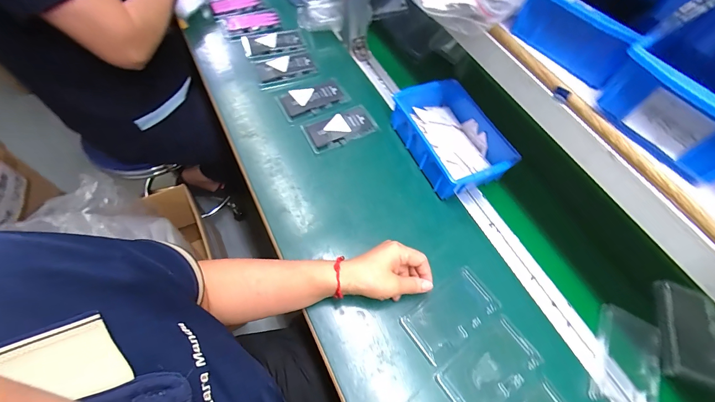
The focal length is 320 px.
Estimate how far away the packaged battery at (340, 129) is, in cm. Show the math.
Opposite edges: (309, 141), (372, 117)
Physical span ≈ 12.3 cm
Apparent span = √((372 - 309)² + (141 - 117)²) = 67 px
Depth = focal length × physical span / apparent span = 320 × 12.3 / 67 = 58.7 cm
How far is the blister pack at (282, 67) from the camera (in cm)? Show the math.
Opposite edges: (257, 76), (313, 62)
Physical span ≈ 11.7 cm
Apparent span = √((313 - 257)² + (76 - 62)²) = 58 px
Depth = focal length × physical span / apparent span = 320 × 11.7 / 58 = 64.6 cm
